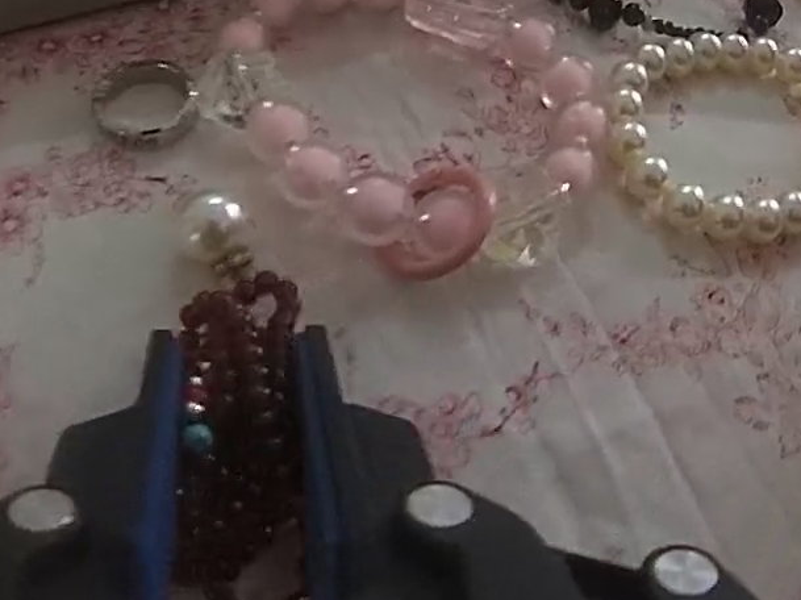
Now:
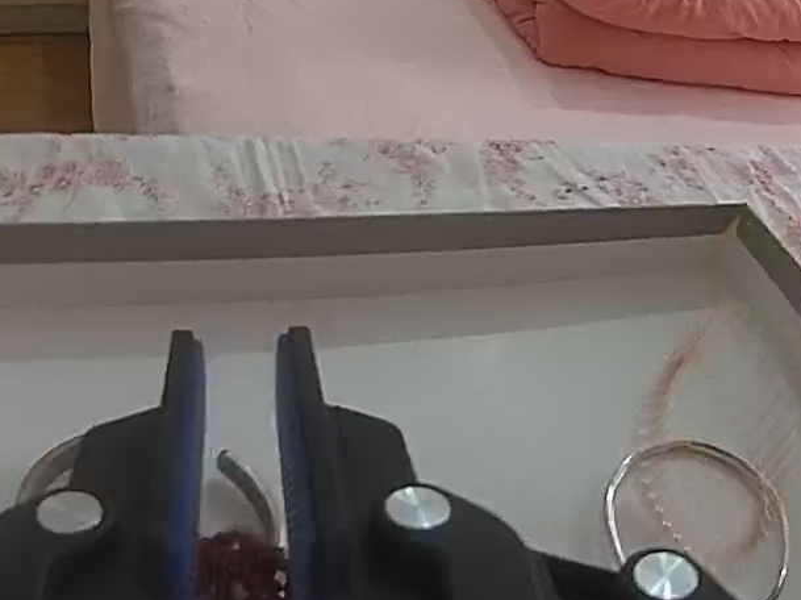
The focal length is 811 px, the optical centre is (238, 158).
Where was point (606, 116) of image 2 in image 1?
out of view
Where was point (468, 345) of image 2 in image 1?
out of view
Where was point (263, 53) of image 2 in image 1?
out of view
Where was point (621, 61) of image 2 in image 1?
out of view
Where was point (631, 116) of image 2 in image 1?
out of view
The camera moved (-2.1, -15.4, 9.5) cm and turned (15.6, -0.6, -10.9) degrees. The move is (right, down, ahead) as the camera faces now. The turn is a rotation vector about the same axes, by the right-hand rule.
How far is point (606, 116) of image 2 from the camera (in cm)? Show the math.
In image 1: out of view, so can't triangulate
Estimated depth ~ 104.8 cm
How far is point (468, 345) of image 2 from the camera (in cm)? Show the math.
In image 1: out of view, so can't triangulate
Estimated depth ~ 25.7 cm
